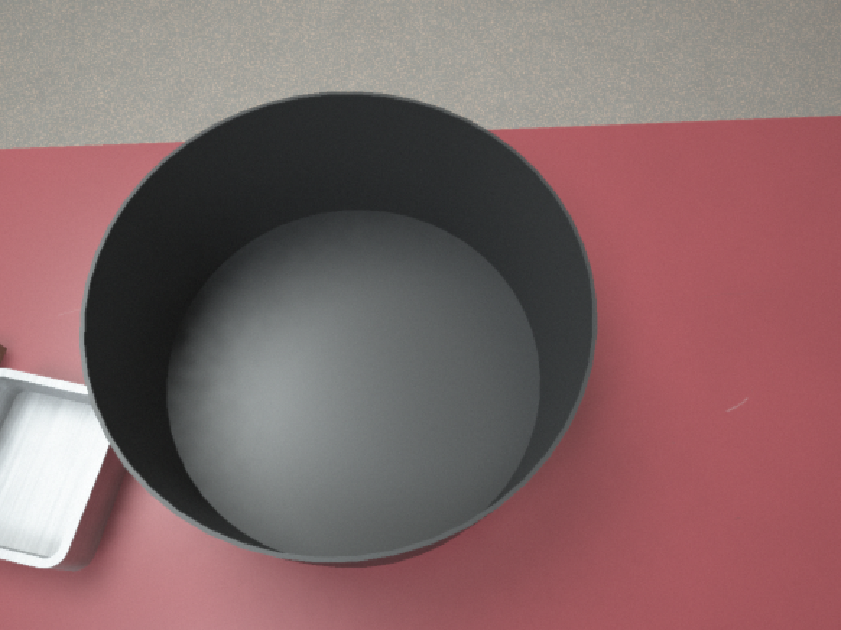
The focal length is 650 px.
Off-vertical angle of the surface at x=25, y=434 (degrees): 90 deg
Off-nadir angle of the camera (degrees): 24 deg
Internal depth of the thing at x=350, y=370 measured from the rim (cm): 7.8cm
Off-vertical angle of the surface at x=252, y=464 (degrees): 90 deg
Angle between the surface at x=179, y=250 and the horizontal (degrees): 88 deg
